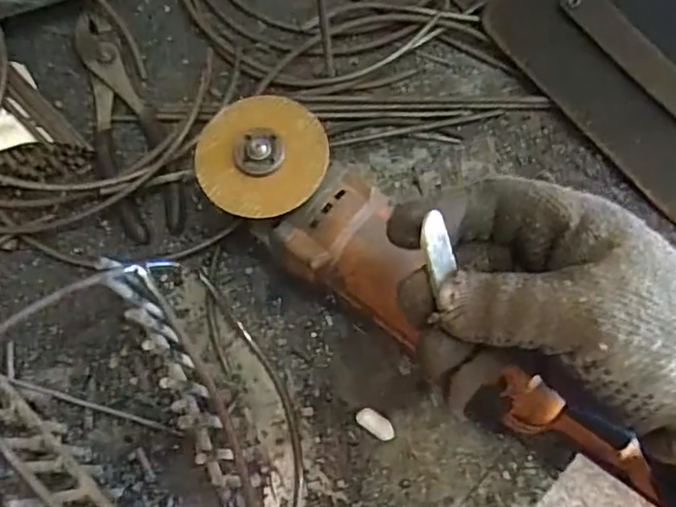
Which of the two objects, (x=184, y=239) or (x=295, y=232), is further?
(x=184, y=239)

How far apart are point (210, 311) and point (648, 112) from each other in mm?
321

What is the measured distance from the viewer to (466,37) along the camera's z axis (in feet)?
1.555

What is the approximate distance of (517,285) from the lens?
0.233m

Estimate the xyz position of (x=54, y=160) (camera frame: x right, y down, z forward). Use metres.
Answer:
(-0.202, -0.066, 0.435)

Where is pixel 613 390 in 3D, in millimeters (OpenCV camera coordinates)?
(103, 51, 228)

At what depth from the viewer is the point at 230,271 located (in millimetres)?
420

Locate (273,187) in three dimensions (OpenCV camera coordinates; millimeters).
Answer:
(-36, -37, 346)

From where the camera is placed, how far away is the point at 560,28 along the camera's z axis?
42.5cm

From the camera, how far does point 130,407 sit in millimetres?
385

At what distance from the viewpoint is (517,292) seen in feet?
0.755

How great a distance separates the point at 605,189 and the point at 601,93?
0.066 m

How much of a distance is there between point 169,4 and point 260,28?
0.259 feet

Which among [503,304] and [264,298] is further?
[264,298]

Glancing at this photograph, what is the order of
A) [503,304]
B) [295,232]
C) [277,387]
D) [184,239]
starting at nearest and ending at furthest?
[503,304] → [295,232] → [277,387] → [184,239]

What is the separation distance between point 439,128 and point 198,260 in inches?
7.78

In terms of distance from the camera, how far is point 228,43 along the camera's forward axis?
477mm

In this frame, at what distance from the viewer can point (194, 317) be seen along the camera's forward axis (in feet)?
1.338

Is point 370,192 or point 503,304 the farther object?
point 370,192

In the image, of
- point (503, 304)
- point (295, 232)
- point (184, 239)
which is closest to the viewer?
point (503, 304)

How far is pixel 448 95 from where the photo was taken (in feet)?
1.513

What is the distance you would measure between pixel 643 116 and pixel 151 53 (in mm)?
364

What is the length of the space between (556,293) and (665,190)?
24.0cm
